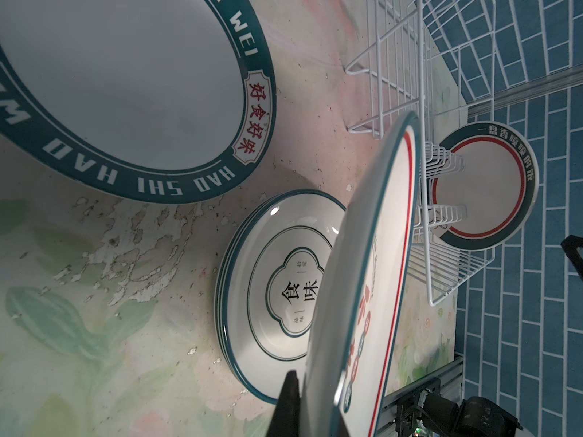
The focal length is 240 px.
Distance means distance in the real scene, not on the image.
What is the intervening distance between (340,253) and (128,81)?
6.99 inches

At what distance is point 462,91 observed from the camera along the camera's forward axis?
29.59 inches

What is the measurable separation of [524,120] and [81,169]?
3.199 ft

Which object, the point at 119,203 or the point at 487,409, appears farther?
the point at 487,409

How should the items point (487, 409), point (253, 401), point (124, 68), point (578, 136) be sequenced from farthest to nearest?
point (578, 136), point (487, 409), point (253, 401), point (124, 68)

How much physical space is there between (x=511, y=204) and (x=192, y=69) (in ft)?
1.418

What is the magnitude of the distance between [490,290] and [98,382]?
0.870 meters

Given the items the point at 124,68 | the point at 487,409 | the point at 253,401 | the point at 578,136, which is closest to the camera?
the point at 124,68

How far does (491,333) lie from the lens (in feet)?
2.123

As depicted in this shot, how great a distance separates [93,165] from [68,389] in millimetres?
134

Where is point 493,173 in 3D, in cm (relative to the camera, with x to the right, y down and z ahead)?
(31.6, -6.4, 37.1)

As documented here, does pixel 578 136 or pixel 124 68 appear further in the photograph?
pixel 578 136

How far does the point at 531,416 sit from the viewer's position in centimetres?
55.3

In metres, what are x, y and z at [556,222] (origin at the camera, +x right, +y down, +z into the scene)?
(0.673, 0.009, 0.587)

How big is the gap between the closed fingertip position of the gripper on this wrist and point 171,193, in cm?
13.2

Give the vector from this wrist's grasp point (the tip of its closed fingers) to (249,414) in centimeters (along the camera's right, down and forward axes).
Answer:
(-4.6, 12.5, 14.5)

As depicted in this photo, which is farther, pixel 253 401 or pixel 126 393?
pixel 253 401

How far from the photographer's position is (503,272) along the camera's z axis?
25.56 inches

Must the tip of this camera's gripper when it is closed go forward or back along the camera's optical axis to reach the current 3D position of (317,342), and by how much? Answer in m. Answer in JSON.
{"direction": "back", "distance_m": 0.018}

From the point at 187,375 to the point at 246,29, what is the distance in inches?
10.56

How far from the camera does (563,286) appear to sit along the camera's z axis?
21.94 inches

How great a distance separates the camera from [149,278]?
0.621 feet

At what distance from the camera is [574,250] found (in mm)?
266

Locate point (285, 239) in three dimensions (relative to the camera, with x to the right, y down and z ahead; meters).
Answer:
(-0.005, 0.020, 0.232)

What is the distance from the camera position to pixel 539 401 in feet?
1.800

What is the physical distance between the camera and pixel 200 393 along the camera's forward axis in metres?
0.207

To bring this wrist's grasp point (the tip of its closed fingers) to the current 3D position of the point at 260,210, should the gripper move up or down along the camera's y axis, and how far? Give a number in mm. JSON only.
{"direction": "up", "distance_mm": 64}
